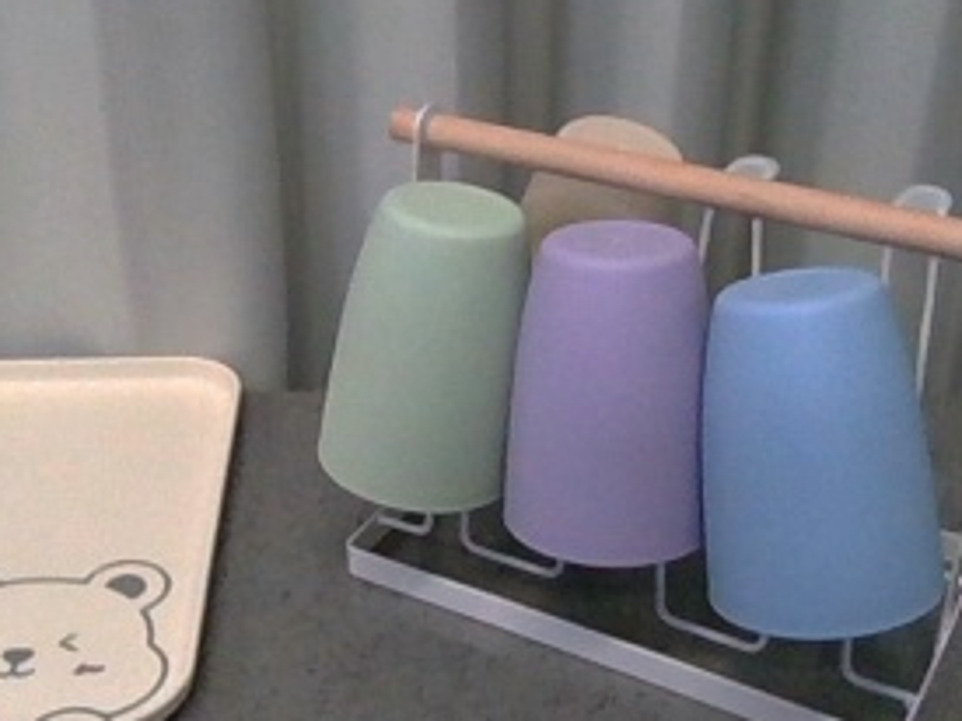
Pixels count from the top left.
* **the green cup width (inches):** 2.6
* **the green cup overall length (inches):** 4.7
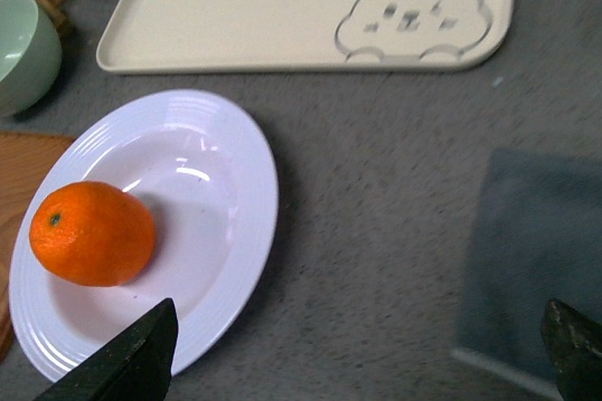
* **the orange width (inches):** 3.0
